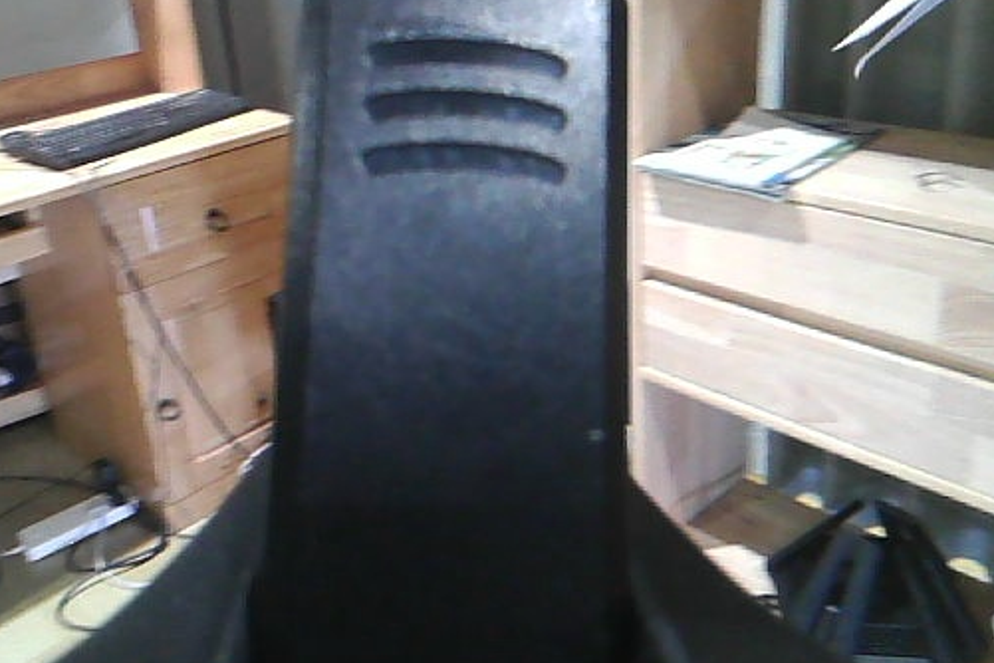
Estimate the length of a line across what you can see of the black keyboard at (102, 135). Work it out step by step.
True size ≈ 44.2 cm
Opposite edges: (13, 156), (251, 102)
Apparent size = √((251 - 13)² + (156 - 102)²) = 244 px
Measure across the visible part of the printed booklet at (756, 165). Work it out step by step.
True size ≈ 23.0 cm
Opposite edges: (665, 178), (850, 152)
Apparent size = √((850 - 665)² + (178 - 152)²) = 187 px
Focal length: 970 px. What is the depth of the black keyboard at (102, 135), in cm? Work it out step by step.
Depth = focal length · true size / apparent size = 970 · 44.2 / 244 = 175.7 cm
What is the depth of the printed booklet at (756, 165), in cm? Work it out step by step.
Depth = focal length · true size / apparent size = 970 · 23.0 / 187 = 119.3 cm
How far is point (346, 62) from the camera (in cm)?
9.9
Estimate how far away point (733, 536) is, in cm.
160.8
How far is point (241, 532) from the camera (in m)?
0.09
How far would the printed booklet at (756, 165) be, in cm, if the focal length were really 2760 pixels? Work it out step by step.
Depth = focal length · true size / apparent size = 2760 · 23.0 / 187 = 339.5 cm
